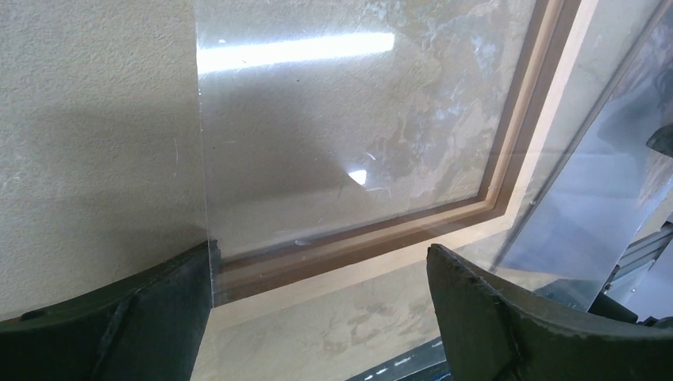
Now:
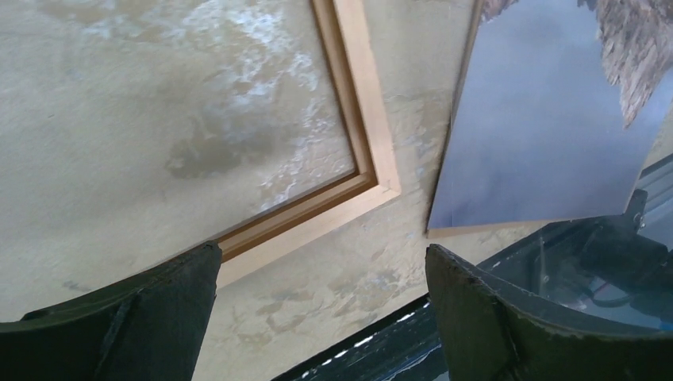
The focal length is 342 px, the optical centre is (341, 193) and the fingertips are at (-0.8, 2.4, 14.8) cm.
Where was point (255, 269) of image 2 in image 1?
[370, 278]
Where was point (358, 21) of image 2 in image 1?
[564, 76]
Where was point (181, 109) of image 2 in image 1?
[396, 108]
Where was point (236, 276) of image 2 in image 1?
[352, 282]
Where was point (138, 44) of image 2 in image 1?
[398, 34]
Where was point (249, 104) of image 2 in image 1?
[443, 120]
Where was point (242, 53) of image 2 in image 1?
[461, 72]
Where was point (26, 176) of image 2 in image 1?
[245, 137]
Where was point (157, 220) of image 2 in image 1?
[323, 213]
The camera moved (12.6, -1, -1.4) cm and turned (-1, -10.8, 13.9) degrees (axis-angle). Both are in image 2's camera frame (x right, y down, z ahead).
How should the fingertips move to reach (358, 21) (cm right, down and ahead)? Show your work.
Match in image 1: (564, 76)
Lens distortion: small
With the camera's turn undone = (564, 76) rotated by (1, 10.8, -13.9) degrees = (628, -16)
Shift in x = 628 - 358 = 270 px
Pixels from centre = 628 - 341 = 287 px
Depth = (focal length · move right - pixels from centre · move ahead) / shift = (342 · 12.6 - 287 · (-1.4)) / 270 = (4309.2 - (-401.8)) / 270 = 4711 / 270 = 17.4 cm
Right of the camera ≈ 0.8 cm
Down from the camera ≈ -8.9 cm
Offset = (right, down, depth) - fingertips = (0.8, -8.9, 17.4) - (-0.8, 2.4, 14.8) = (1.6, -11.3, 2.6) cm
Between the fingers? no
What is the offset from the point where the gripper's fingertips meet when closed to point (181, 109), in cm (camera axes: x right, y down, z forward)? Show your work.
Match in image 1: (396, 108)
Lens distortion: small
With the camera's turn undone = (396, 108) rotated by (1, 10.8, -13.9) degrees = (440, 78)
Shift in x = 440 - 181 = 259 px
Pixels from centre = 440 - 341 = 99 px
Depth = (focal length · move right - pixels from centre · move ahead) / shift = (342 · 12.6 - 99 · (-1.4)) / 259 = (4309.2 - (-138.6)) / 259 = 4447.8 / 259 = 17.2 cm
Right of the camera = (x - centre x) · depth / focal length = (181 - 341) · 17.2 / 342 = -8.0 cm
Down from the camera = (y - centre y) · depth / focal length = (109 - 193) · 17.2 / 342 = -4.2 cm
Offset = (right, down, depth) - fingertips = (-8.0, -4.2, 17.2) - (-0.8, 2.4, 14.8) = (-7.2, -6.6, 2.4) cm
Between the fingers? no
